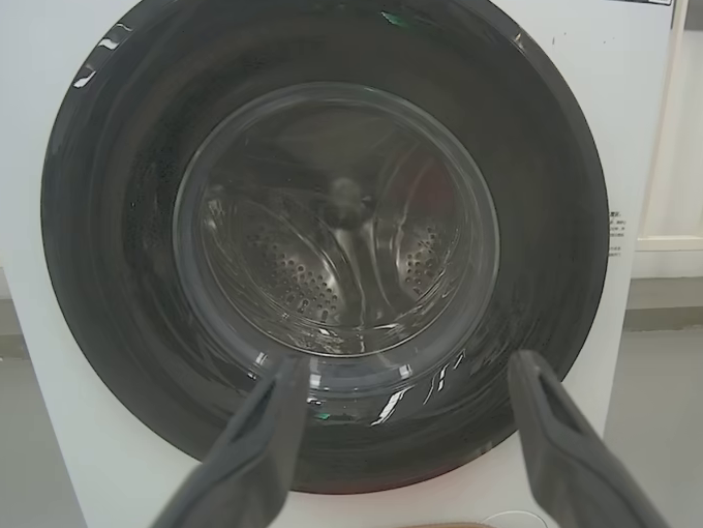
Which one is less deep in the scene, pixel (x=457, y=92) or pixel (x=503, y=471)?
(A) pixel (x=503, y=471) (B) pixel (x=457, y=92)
B
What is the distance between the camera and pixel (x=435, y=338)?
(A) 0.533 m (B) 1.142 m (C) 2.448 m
A
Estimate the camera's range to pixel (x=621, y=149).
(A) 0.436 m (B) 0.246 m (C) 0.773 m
A
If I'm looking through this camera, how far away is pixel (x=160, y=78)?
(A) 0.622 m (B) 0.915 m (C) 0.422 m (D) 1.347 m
C
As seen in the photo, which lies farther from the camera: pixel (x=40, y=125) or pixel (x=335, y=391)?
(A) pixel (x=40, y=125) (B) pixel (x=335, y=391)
B
